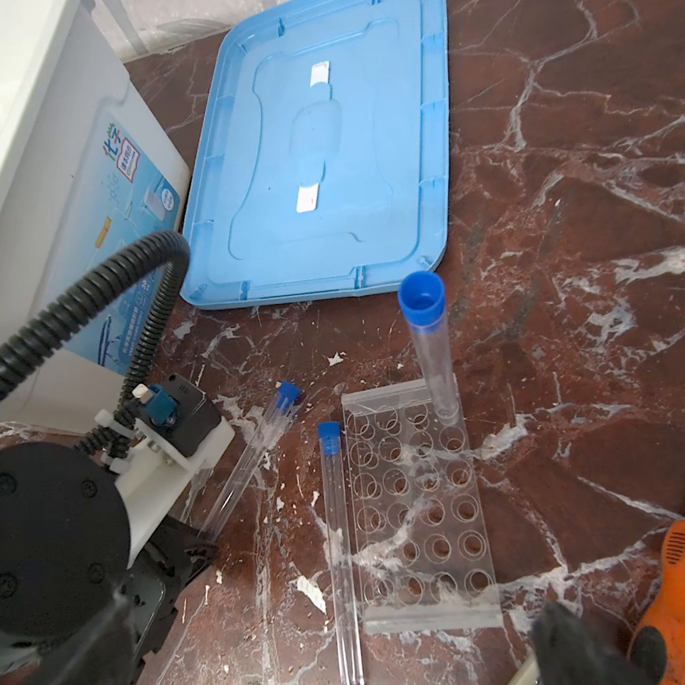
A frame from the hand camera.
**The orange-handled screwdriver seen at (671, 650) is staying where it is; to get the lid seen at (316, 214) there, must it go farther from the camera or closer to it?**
closer

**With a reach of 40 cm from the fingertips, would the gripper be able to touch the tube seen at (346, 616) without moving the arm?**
yes

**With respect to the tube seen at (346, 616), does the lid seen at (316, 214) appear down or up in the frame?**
up

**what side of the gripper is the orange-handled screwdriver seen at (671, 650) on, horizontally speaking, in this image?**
right

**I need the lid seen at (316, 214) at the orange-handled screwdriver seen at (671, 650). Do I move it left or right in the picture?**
right

